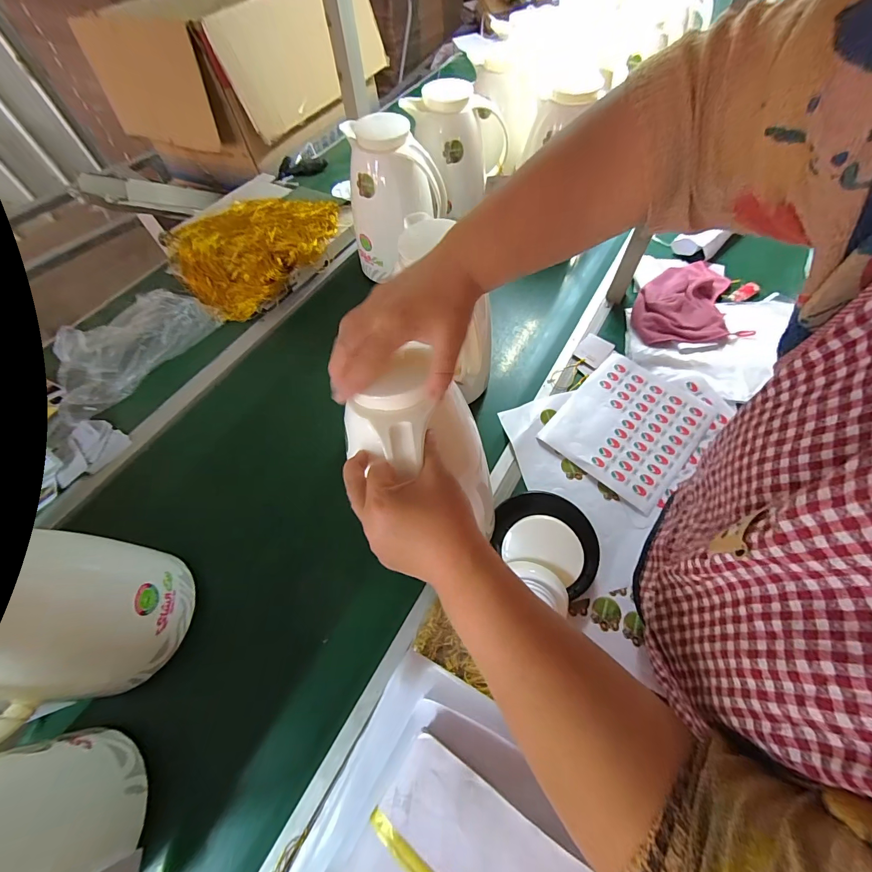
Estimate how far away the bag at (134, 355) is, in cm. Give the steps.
Edge pixels: (60, 387), (218, 319)
Real size ≈ 31.3 cm
Apparent size = √((218 − 60)² + (387 − 319)²) = 172 px
Focal length ≈ 380 px
Distance from the camera = focal length × real size ÷ apparent size = 380 × 31.3 ÷ 172 = 69.2 cm
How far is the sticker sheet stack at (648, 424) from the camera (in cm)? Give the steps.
Edge pixels: (580, 386), (694, 469)
Real size ≈ 22.0 cm
Apparent size = √((694 − 580)² + (469 − 386)²) = 141 px
Distance from the camera = focal length × real size ÷ apparent size = 380 × 22.0 ÷ 141 = 59.3 cm
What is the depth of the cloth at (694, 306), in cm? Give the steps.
Edge pixels: (634, 332), (752, 332)
Real size ≈ 21.7 cm
Apparent size = 752 − 634 = 118 px
Distance from the camera = focal length × real size ÷ apparent size = 380 × 21.7 ÷ 118 = 69.9 cm
